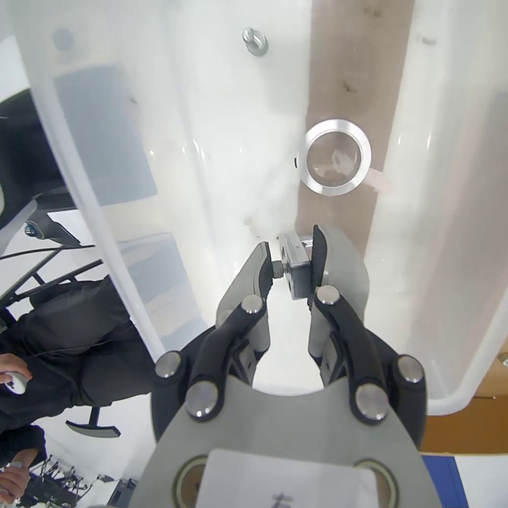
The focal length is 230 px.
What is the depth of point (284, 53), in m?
0.138
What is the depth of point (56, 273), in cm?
120.5
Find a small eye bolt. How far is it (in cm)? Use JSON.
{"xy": [255, 42], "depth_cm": 13.7}
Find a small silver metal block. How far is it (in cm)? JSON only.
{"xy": [298, 273], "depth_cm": 11.8}
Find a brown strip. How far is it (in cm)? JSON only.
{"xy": [354, 72], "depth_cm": 13.9}
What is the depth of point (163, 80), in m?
0.147
